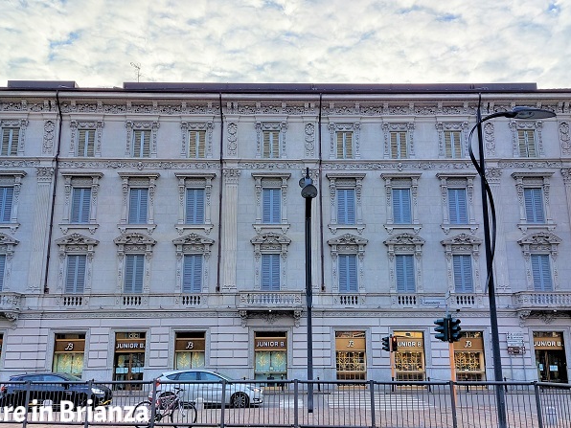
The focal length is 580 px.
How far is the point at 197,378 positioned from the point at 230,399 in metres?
7.07

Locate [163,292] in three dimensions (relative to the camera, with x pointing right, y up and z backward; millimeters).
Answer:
(-7086, -4553, -33323)

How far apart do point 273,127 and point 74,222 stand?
43.8 feet

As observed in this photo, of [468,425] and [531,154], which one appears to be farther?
[531,154]

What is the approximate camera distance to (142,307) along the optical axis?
3288cm

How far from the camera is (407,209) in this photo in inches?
1388

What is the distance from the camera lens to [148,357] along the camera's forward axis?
32.4 metres

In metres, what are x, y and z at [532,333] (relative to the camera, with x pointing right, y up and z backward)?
(14.09, -6.84, -33.53)

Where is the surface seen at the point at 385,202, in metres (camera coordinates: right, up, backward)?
(6.04, 0.70, -35.18)

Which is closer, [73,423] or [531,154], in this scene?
[73,423]

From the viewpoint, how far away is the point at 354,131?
36.1 meters

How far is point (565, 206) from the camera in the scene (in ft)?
116

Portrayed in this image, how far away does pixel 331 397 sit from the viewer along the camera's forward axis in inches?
690

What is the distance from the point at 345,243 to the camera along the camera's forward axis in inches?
1352

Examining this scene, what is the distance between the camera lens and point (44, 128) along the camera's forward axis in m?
35.2

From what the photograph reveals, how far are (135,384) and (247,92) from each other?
23.0 metres

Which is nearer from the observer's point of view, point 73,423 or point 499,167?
point 73,423

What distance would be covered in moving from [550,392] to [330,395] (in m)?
6.17

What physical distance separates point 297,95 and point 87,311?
17905 millimetres

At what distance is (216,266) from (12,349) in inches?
483

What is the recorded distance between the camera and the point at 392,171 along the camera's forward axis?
35.4 m
